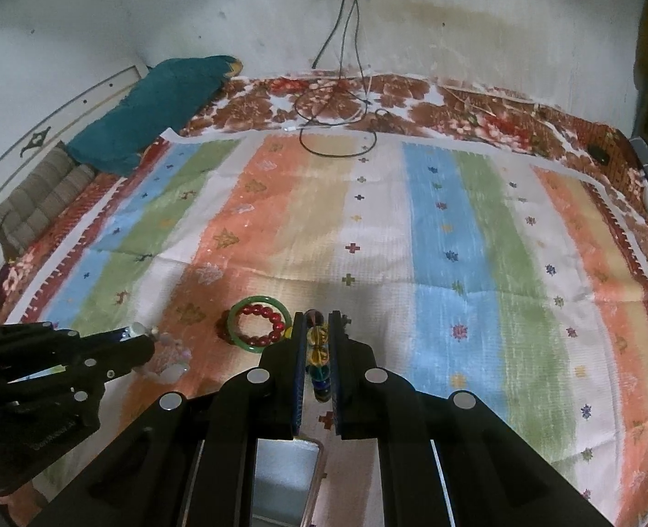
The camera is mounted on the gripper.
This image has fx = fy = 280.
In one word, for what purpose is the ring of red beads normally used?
Adornment
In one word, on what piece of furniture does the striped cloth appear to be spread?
Bed
whether the brown floral sheet @ column 257, row 95 is farther from the viewer than the point @ column 284, row 487
Yep
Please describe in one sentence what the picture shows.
Black gripper jaws are positioned over a colourful striped cloth on which a green ring, a ring of red beads and other small items lie, with a teal pillow, a brown floral fabric and a loose dark cable farther back.
At what distance from the camera does the point @ column 157, row 104 appear?
65cm
